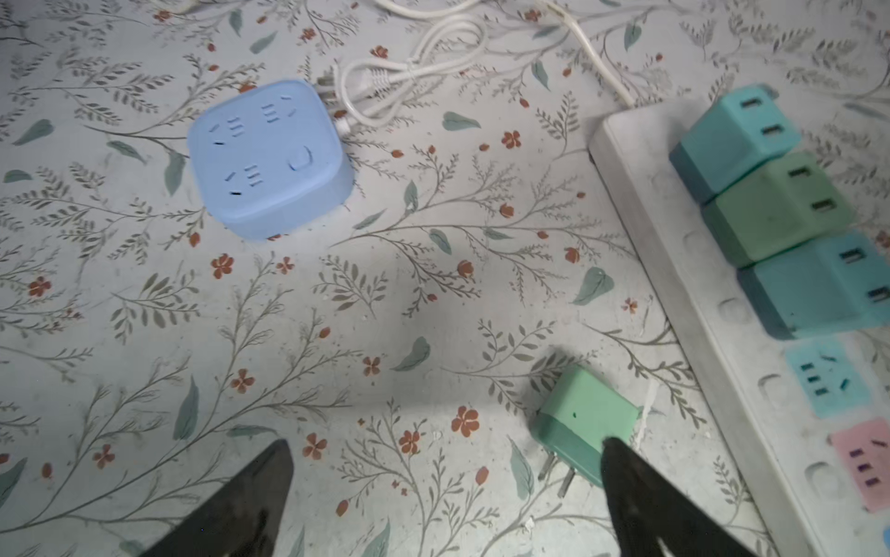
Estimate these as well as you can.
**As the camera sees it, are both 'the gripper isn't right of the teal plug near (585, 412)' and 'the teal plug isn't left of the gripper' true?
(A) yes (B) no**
A

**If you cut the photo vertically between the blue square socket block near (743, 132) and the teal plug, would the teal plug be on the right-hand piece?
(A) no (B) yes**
A

